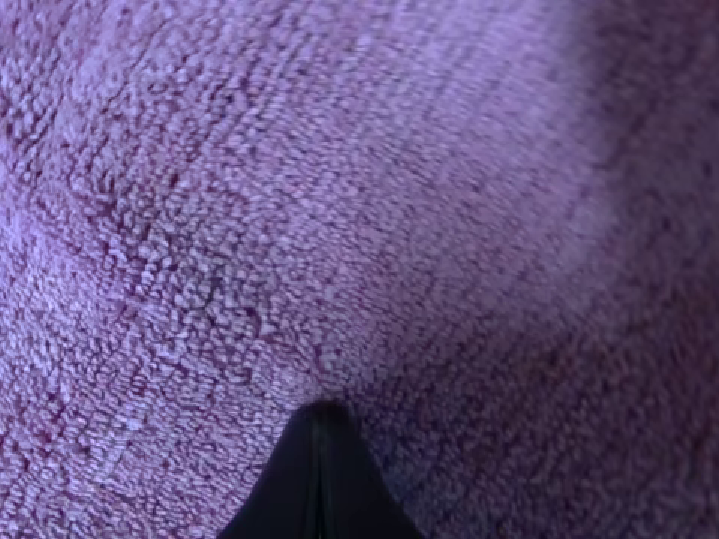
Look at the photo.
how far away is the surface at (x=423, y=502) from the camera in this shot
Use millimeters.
95
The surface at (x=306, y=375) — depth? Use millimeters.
92
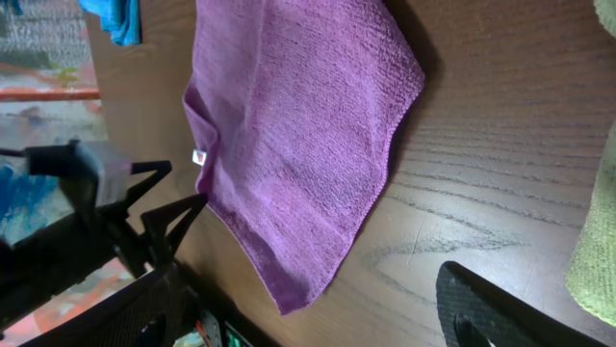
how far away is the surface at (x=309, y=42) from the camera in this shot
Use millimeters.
238
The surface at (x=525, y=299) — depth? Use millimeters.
163
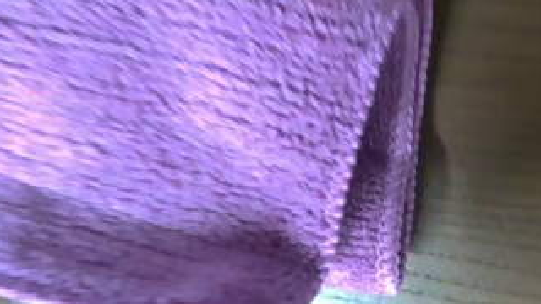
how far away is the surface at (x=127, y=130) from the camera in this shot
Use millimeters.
142
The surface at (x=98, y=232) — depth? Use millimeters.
147
